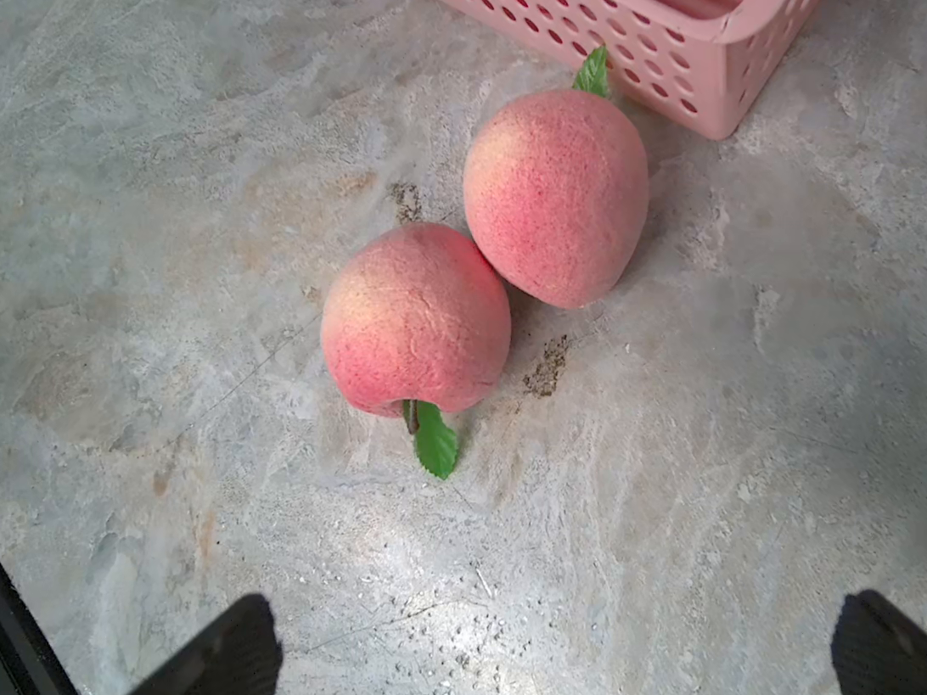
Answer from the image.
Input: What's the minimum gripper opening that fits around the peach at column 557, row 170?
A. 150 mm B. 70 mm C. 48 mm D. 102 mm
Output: B.
